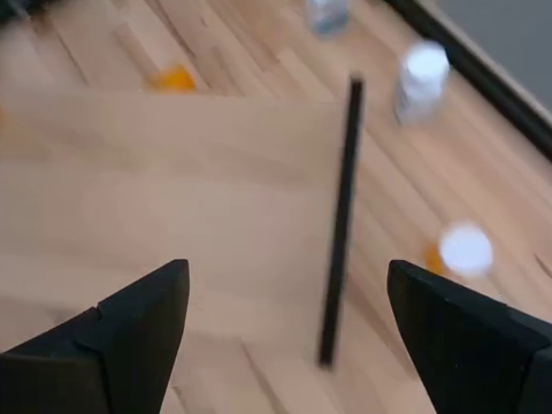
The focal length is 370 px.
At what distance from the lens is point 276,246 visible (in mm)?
281

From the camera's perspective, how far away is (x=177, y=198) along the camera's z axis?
0.300m

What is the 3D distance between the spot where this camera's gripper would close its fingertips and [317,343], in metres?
0.169

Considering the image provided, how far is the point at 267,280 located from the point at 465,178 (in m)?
0.276

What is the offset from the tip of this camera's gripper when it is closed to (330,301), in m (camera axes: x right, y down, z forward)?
(0.029, 0.041, 0.126)

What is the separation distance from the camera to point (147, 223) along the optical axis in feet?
0.976

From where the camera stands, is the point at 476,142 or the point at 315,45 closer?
the point at 476,142

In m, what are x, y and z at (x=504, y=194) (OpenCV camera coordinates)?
(0.247, -0.013, 0.415)

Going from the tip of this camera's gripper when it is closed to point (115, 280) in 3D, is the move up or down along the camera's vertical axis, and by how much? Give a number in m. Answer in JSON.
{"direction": "down", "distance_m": 0.039}

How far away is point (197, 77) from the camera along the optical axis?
500mm

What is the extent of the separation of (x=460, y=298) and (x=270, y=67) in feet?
1.508

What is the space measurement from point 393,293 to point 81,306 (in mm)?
267

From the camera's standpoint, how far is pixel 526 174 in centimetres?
41.8

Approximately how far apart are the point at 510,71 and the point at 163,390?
20.25 inches

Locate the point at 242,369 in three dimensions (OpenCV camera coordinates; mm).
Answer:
(-37, 175, 399)

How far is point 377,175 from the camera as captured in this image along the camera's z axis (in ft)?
1.433

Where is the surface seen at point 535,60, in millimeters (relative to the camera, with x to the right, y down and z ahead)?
(305, -172, 452)

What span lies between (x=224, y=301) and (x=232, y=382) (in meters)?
0.170

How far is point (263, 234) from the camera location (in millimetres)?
285

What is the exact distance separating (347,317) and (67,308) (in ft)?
0.883

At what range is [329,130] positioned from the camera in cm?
30.0

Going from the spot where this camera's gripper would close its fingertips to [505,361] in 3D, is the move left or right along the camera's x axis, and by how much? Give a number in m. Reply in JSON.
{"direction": "right", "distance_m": 0.034}

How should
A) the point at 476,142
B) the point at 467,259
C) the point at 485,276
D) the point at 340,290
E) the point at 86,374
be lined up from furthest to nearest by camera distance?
the point at 476,142 → the point at 485,276 → the point at 467,259 → the point at 340,290 → the point at 86,374

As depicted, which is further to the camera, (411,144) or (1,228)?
(411,144)

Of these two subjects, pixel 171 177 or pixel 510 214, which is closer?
pixel 171 177

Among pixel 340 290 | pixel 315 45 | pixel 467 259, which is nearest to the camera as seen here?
pixel 340 290

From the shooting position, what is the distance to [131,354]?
68 mm
